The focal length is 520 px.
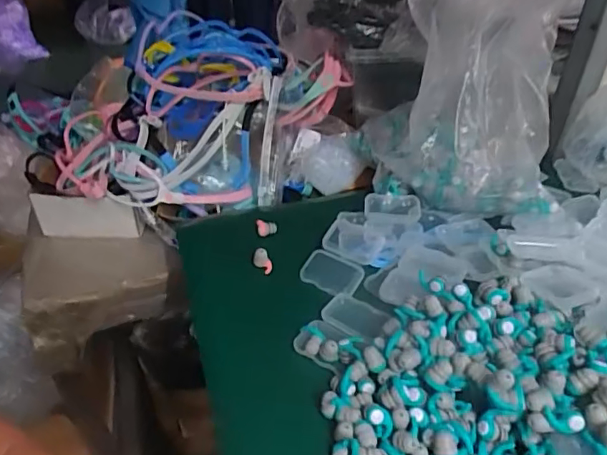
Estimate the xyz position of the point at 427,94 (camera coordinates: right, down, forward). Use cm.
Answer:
(12.0, -13.0, 51.9)

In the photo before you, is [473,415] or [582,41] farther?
[582,41]

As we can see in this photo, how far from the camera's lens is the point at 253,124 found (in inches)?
25.31

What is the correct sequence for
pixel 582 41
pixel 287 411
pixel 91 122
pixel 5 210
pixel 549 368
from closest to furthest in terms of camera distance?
pixel 549 368 → pixel 287 411 → pixel 582 41 → pixel 91 122 → pixel 5 210

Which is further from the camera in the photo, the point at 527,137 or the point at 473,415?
the point at 527,137

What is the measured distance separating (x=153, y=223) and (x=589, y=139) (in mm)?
500

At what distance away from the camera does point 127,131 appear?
2.287 ft

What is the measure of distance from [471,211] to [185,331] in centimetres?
59.3

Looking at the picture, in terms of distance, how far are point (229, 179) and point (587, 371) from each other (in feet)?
1.495

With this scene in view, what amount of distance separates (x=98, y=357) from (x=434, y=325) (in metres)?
0.855

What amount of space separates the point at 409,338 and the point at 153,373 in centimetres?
68.7

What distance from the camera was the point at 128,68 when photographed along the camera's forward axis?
0.704 meters

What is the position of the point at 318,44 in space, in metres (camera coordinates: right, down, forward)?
(0.021, -0.274, 0.788)

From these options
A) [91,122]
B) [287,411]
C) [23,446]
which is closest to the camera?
[23,446]

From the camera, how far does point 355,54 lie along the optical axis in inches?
26.14

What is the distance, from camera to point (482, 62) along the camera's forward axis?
1.629 ft

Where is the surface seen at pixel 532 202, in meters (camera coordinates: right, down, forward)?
(0.215, -0.023, 0.511)

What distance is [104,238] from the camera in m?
0.672

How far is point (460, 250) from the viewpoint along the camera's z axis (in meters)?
0.491

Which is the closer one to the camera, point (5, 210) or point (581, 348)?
point (581, 348)

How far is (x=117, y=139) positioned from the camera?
0.666 m

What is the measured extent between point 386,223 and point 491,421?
8.88 inches

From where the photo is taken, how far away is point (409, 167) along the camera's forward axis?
21.43 inches
